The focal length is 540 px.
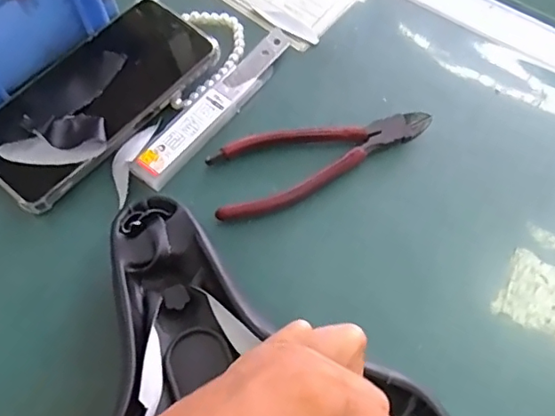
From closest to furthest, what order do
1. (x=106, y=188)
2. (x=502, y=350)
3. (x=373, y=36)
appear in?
(x=502, y=350) < (x=106, y=188) < (x=373, y=36)

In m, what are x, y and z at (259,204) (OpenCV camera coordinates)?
(-0.011, -0.002, 0.338)

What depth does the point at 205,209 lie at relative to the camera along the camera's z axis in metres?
0.34

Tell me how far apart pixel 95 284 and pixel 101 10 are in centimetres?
19.2

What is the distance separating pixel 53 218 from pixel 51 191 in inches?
0.74

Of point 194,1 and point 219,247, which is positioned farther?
point 194,1

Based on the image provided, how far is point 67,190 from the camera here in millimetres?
344

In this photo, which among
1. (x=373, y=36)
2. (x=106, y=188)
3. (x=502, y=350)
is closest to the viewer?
(x=502, y=350)

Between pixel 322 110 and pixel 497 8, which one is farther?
pixel 497 8

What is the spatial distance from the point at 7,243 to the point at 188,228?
125mm

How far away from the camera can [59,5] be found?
36.4cm

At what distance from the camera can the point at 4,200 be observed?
0.35 m

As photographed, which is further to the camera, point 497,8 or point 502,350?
point 497,8

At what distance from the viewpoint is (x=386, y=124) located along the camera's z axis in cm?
36.1

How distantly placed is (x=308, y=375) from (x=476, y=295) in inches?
7.37

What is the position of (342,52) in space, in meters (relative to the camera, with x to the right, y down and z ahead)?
(0.050, -0.118, 0.405)

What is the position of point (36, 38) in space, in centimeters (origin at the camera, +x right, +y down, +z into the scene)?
(-16.1, -11.3, 36.6)

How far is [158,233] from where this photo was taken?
0.29 meters

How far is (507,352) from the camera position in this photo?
1.033 feet

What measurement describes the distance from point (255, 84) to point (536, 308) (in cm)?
23.9

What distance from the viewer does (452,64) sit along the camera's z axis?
399 mm

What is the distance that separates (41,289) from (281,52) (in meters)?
0.23

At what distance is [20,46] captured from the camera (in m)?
0.36
